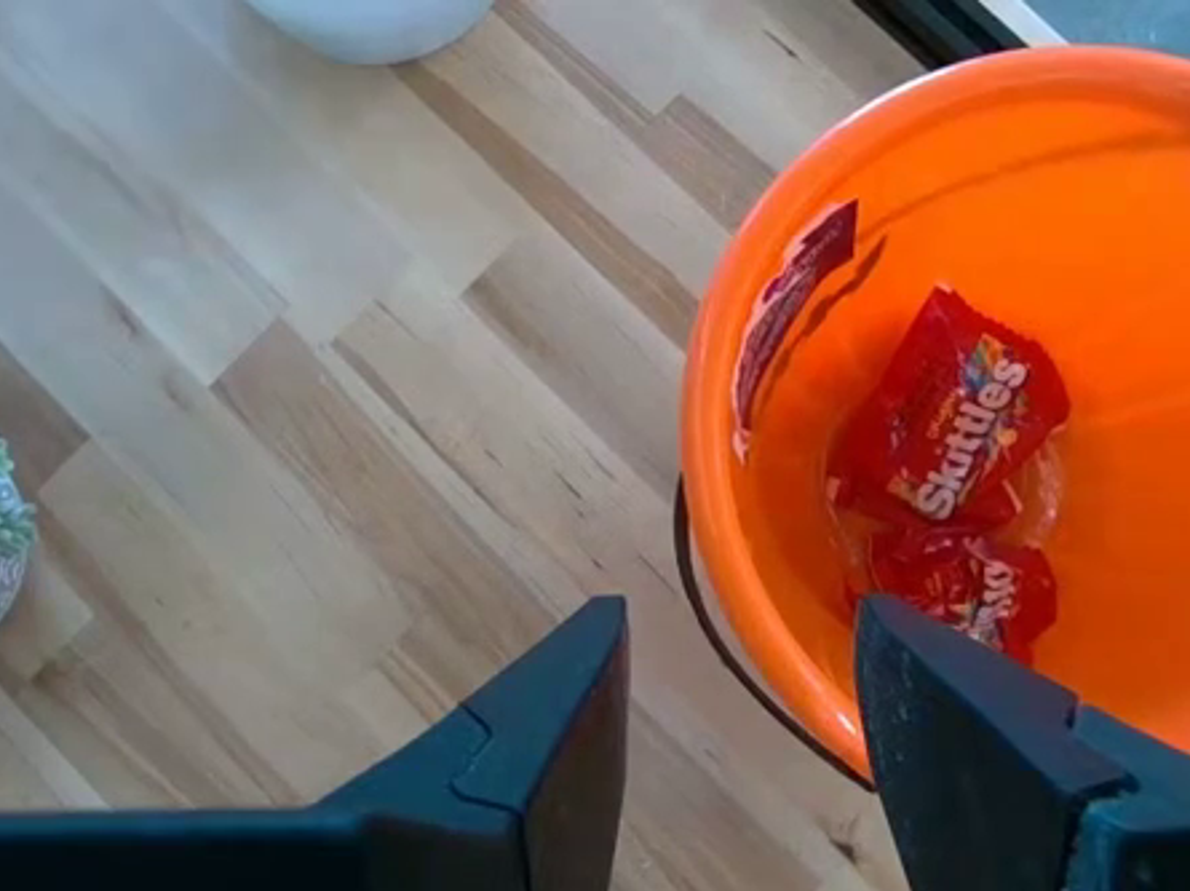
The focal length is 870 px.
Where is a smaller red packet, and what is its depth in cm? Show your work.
Pixel: (972, 579)
Edge pixels: (884, 534), (1051, 617)
Span in pixels = √((1051 − 884)² + (617 − 534)²) = 186 px
Physical span ≈ 5.9 cm
Distance = focal length × physical span / span in pixels = 870 × 5.9 / 186 = 27.6 cm
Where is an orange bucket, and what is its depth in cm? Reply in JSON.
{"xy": [1140, 196], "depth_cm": 21.1}
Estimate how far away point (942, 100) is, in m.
0.186
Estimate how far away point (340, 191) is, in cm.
32.7
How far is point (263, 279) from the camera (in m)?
0.326
